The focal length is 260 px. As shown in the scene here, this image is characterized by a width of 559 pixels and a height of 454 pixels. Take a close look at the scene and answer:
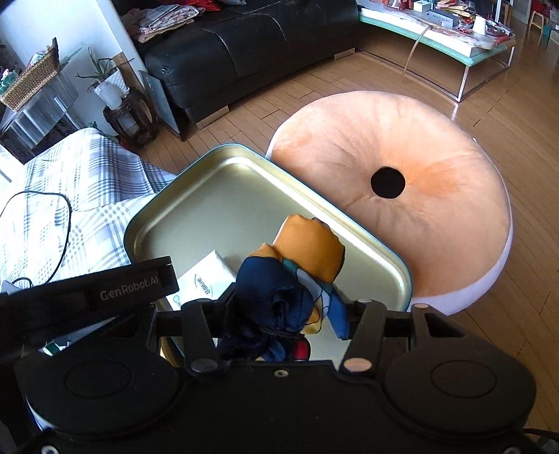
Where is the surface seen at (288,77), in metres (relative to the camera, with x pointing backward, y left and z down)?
(-1.128, -0.033, -0.737)

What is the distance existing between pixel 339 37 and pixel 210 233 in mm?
1255

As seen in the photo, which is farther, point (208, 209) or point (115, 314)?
point (208, 209)

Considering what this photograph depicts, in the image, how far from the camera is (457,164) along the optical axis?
28.6 centimetres

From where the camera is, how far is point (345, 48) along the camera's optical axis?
1.116m

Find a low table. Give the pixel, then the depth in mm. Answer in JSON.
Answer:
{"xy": [437, 38], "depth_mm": 733}

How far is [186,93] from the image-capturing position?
839mm

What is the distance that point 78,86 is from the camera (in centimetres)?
74.2

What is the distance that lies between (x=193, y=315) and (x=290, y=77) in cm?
129.6

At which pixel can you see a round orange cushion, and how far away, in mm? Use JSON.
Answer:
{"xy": [395, 196], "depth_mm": 336}

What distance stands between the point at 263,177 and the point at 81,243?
0.306 m

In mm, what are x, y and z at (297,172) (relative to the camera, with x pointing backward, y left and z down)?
(-327, -20, -70)

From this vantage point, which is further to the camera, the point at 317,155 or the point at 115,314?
the point at 317,155

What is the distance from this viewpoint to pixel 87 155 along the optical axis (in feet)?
1.482

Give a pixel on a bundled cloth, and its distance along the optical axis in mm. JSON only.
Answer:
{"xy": [280, 300], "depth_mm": 110}

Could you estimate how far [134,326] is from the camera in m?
0.078

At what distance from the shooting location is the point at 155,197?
31.8 cm

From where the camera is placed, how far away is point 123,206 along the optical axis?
1.119ft

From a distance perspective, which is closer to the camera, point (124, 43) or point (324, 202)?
point (324, 202)
